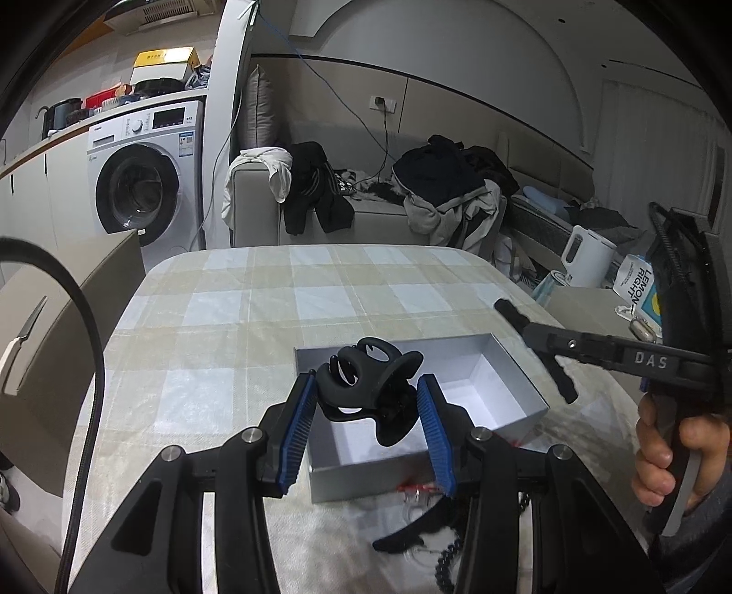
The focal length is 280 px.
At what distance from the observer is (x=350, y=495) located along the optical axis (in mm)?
163

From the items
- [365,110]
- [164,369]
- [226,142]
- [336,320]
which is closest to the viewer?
[164,369]

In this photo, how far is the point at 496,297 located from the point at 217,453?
1.596 ft

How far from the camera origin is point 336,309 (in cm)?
36.4

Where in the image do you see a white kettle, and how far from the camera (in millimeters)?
(588, 256), 742 millimeters

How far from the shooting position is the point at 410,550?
0.137 metres

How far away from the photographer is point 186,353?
0.256 metres

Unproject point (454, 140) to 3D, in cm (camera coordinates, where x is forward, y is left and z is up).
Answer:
(174.7, -66.5, 128.6)

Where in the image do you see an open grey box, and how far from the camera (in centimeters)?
[366, 480], 15.1 centimeters

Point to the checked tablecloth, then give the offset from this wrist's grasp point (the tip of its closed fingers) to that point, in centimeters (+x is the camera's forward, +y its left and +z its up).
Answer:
[220, 320], offset (17.9, 17.6, 2.4)

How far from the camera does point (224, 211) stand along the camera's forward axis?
3.285 ft

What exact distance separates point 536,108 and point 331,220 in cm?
235.7

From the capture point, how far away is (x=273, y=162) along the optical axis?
904 mm

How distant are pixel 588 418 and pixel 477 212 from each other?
4.107 feet

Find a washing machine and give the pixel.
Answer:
(137,183)

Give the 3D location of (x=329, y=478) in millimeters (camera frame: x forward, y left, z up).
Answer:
(137, 21, -93)

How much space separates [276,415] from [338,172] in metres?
1.458

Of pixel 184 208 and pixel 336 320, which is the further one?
pixel 184 208

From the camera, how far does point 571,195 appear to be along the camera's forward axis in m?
2.257

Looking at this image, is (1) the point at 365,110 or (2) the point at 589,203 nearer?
(1) the point at 365,110

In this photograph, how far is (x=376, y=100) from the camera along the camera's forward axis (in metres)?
1.450
